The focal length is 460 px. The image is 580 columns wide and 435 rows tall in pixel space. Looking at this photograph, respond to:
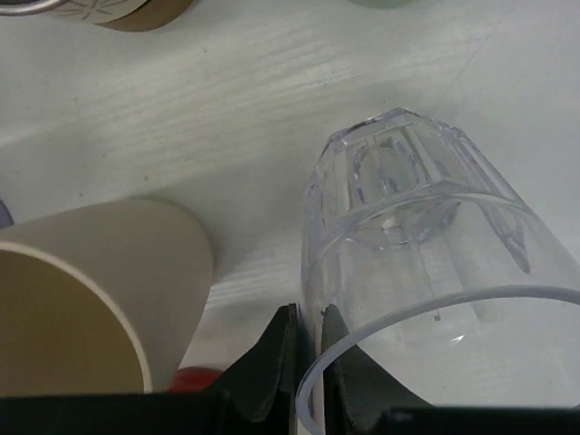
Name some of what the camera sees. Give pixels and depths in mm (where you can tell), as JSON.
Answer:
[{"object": "beige cup", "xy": [37, 307], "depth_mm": 182}, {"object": "clear plastic cup", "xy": [444, 249]}]

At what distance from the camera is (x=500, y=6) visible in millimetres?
184

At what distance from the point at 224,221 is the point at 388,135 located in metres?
0.087

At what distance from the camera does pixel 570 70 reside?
0.187 m

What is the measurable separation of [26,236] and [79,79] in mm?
111

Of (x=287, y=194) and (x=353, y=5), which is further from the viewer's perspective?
(x=287, y=194)

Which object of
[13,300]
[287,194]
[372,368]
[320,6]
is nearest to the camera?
[372,368]

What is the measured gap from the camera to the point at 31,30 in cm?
21.0

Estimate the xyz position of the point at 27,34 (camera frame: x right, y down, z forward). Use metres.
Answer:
(-0.115, -0.080, 0.210)

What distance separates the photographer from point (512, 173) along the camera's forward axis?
7.87 inches

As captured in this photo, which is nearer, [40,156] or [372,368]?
[372,368]

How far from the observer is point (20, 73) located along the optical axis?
215 millimetres

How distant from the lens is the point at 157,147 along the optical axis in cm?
21.6

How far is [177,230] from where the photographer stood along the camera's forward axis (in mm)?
189

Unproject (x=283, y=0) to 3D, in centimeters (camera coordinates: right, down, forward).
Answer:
(-0.3, -8.9, 19.4)

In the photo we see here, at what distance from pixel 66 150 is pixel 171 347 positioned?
0.417ft

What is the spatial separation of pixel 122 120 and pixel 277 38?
0.079 meters

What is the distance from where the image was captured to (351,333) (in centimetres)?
10.4
